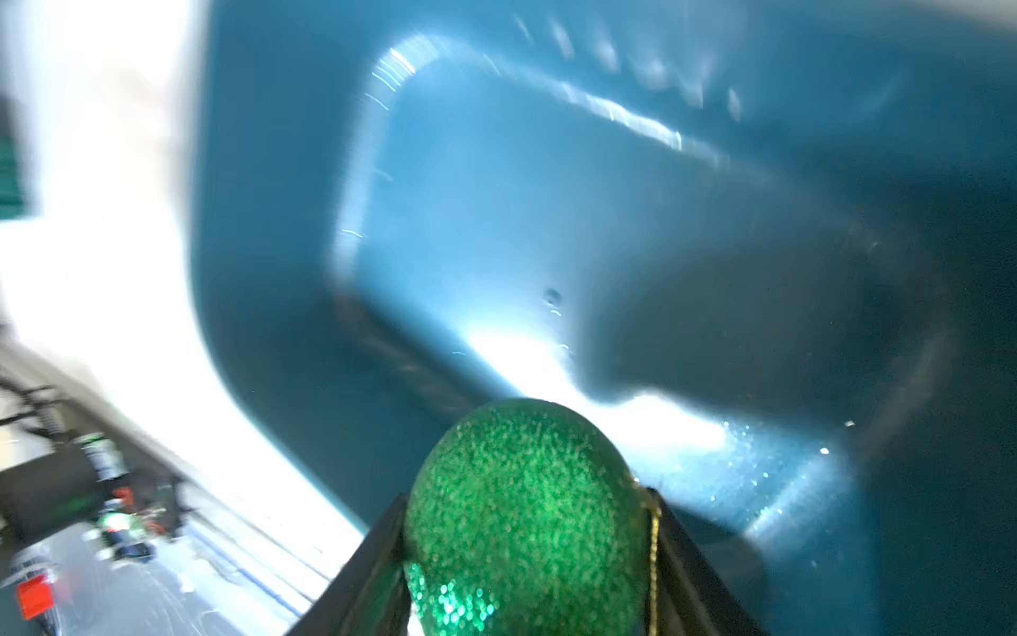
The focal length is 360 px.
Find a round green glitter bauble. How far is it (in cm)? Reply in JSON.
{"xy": [527, 518], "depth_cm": 7.7}
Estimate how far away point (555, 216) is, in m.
0.14
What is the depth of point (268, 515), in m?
0.26
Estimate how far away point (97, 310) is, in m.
0.30
